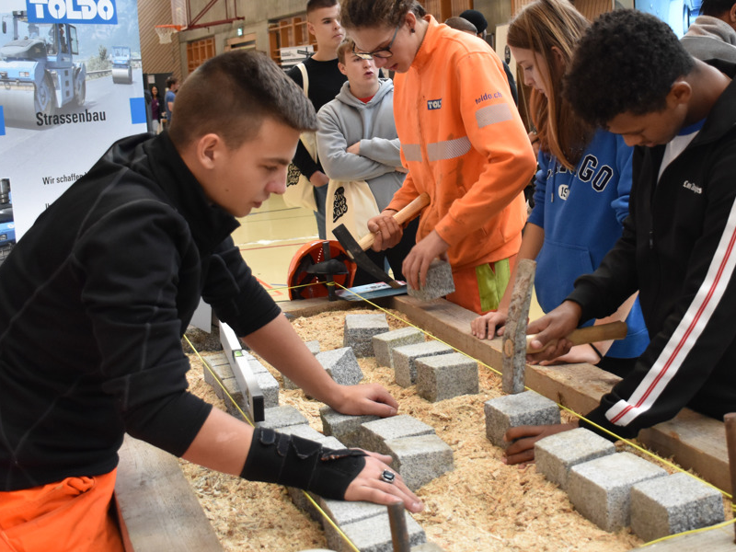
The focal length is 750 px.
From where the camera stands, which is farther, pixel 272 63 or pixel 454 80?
pixel 454 80

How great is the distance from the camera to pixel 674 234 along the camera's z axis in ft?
4.98

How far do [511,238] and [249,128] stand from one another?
1580mm

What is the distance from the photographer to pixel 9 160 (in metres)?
2.79

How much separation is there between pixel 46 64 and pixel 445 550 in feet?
7.77

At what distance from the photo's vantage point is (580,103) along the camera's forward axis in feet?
4.68

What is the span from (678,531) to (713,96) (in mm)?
811

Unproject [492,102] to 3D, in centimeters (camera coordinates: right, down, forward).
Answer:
(38, -53, 229)

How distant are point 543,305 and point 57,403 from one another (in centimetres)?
164

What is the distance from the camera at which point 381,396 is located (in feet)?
6.09

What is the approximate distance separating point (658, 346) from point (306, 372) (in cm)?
80

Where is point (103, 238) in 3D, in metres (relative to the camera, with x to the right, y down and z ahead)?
(-0.41, -0.06, 1.17)

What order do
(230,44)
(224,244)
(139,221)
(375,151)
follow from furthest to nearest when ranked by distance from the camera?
1. (230,44)
2. (375,151)
3. (224,244)
4. (139,221)

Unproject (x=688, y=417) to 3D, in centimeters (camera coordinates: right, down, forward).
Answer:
(70, 31, 162)

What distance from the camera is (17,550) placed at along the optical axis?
135 centimetres

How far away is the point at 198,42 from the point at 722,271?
23677mm

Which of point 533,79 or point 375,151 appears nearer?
point 533,79

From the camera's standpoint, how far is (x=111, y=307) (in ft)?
3.80

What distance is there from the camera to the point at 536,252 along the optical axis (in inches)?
97.6

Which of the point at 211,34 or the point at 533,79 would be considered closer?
the point at 533,79

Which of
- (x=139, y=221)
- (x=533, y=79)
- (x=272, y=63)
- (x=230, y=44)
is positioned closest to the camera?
(x=139, y=221)

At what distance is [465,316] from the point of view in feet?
8.36

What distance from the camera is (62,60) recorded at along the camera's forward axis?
285 centimetres
